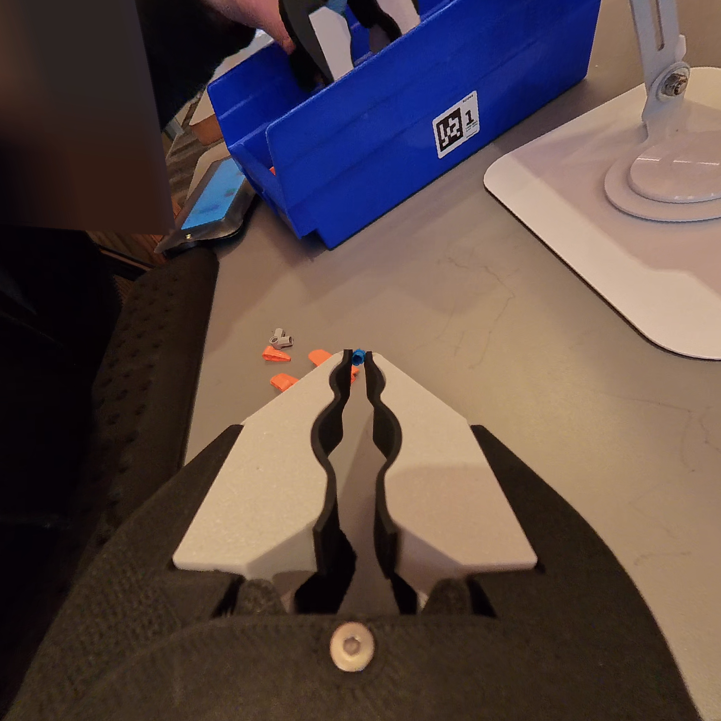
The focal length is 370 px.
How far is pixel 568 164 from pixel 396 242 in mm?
129

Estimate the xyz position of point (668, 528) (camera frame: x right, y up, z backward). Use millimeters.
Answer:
(115, -64, -136)

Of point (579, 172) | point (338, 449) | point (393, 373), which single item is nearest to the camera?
point (393, 373)

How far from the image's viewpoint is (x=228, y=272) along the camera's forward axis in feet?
1.221

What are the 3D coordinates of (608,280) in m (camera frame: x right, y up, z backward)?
(0.134, 0.042, -0.208)

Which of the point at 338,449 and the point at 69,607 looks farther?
the point at 338,449

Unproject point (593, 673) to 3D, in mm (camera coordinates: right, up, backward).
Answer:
(32, -43, -48)

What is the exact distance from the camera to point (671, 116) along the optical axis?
260mm

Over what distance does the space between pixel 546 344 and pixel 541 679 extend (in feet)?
0.596

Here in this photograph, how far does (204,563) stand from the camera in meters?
0.060

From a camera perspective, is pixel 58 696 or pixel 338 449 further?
pixel 338 449

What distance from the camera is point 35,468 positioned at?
0.219 m

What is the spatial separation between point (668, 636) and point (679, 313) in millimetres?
140

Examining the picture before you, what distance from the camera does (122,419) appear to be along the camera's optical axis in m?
0.260

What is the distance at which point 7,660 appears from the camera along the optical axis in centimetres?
17.7

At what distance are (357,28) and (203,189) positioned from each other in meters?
0.238

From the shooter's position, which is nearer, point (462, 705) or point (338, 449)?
point (462, 705)

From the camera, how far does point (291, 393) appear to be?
0.347 ft

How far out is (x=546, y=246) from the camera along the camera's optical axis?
24.3cm

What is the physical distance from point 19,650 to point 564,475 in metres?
0.282

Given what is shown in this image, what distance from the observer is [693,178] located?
217 mm

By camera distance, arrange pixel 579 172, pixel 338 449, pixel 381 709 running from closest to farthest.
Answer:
1. pixel 381 709
2. pixel 338 449
3. pixel 579 172

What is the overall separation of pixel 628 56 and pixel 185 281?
42.7 centimetres
